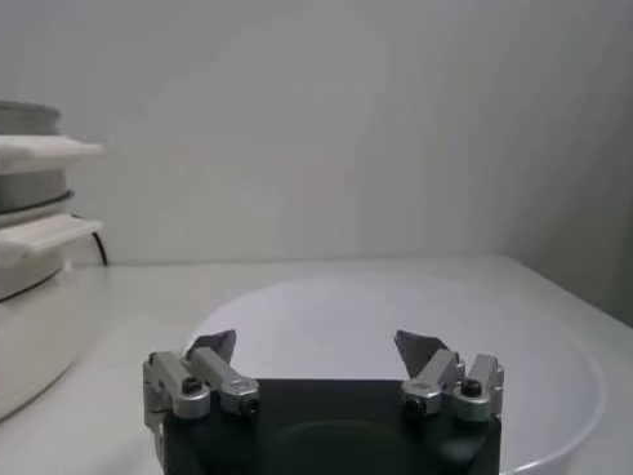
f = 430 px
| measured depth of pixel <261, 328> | 39.6 cm |
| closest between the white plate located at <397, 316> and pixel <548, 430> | pixel <548, 430> |
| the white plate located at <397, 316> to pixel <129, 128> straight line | 46.7 cm |
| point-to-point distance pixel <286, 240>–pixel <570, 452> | 50.1 cm |
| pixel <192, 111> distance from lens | 61.6 cm |
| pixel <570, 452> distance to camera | 21.5 cm |
